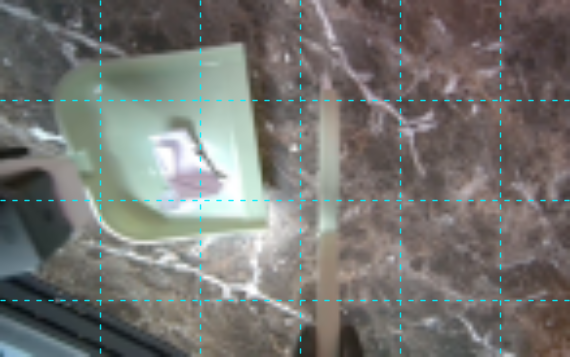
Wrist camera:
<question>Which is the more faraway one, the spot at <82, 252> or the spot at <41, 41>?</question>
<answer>spot at <82, 252></answer>
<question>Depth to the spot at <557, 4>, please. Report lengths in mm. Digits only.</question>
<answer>197</answer>
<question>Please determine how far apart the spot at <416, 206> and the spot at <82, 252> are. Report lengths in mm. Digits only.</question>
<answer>328</answer>
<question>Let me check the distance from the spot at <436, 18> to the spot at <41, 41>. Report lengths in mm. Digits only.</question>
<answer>305</answer>
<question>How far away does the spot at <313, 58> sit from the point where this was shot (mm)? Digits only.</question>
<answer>226</answer>
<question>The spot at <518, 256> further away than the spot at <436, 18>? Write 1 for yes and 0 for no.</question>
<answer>1</answer>
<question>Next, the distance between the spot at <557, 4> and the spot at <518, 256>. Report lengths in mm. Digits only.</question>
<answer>224</answer>
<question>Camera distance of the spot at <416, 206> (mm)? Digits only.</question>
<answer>258</answer>
